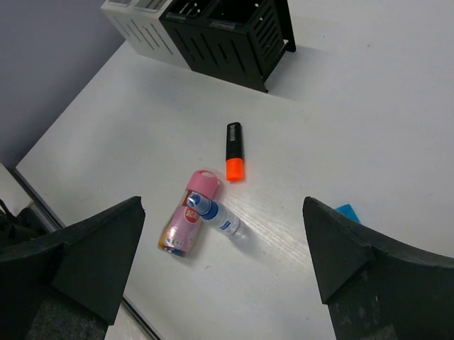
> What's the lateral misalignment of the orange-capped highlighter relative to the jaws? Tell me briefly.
Something like 0.8 centimetres right.
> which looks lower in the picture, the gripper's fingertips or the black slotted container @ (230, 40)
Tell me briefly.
In the picture, the gripper's fingertips appear lower than the black slotted container @ (230, 40).
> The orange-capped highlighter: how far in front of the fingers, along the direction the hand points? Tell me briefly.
21.4 centimetres or so.
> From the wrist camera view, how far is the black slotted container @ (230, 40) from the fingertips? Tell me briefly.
The fingertips are 33.7 centimetres from the black slotted container.
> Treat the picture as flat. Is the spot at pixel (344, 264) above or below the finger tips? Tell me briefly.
The spot at pixel (344, 264) appears below the finger tips in the picture.
